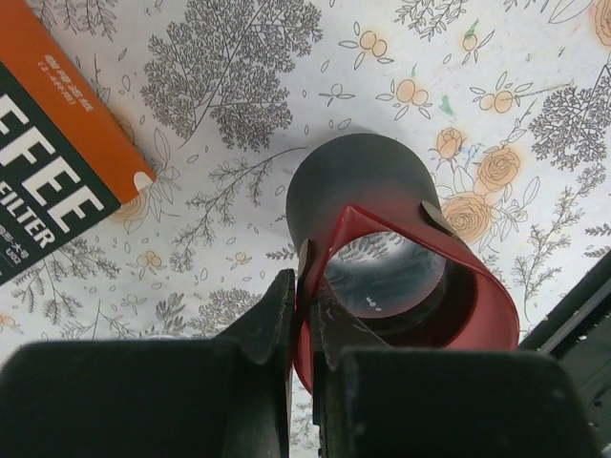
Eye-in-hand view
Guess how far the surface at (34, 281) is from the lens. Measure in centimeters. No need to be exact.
28 cm
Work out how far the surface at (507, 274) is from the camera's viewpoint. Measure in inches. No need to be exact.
11 in
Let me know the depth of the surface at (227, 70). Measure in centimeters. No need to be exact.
22 cm
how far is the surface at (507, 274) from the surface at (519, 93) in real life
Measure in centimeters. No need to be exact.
13 cm
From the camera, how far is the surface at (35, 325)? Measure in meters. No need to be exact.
0.30 m
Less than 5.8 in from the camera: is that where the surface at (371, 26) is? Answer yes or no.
no
